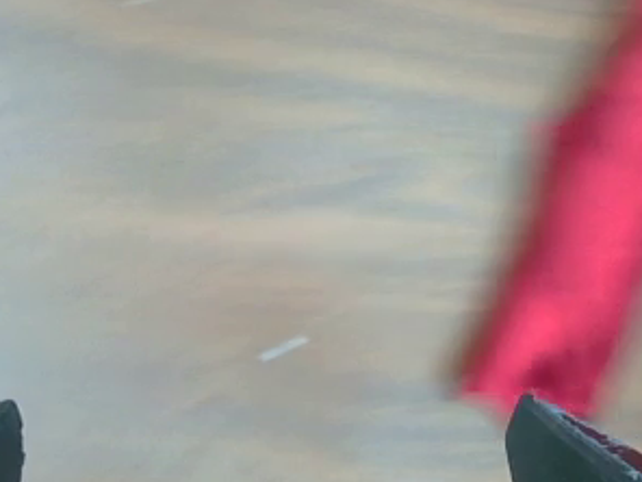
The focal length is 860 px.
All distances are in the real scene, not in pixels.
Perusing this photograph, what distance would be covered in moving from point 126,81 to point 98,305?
0.336 feet

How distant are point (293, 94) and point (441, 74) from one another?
67 millimetres

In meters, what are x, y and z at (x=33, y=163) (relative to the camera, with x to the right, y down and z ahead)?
(-0.132, -0.035, 0.387)

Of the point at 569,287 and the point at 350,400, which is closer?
the point at 569,287

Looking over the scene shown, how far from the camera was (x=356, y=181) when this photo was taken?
39.4 cm

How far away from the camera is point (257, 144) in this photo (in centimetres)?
39.2

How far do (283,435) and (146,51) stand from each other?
0.612ft

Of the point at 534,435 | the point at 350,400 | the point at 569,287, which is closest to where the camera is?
the point at 534,435

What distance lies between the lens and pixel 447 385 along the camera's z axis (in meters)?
0.40

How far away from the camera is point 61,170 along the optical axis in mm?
388

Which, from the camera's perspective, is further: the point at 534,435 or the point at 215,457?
the point at 215,457

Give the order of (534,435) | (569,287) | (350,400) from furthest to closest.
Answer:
1. (350,400)
2. (569,287)
3. (534,435)

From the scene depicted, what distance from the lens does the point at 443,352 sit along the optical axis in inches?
15.62

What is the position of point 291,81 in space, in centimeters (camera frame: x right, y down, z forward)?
(-1.4, -7.1, 39.2)

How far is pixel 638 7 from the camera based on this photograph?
1.291 ft

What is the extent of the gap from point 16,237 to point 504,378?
229 millimetres

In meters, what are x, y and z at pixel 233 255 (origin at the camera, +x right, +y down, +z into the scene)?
(-0.041, 0.007, 0.392)

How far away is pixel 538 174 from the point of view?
39.6 cm

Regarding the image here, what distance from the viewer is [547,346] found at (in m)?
0.37

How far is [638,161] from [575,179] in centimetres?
2.6

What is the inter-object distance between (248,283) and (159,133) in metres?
0.08

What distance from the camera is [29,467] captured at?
1.278 feet

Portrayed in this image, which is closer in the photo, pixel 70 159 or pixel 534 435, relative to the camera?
pixel 534 435
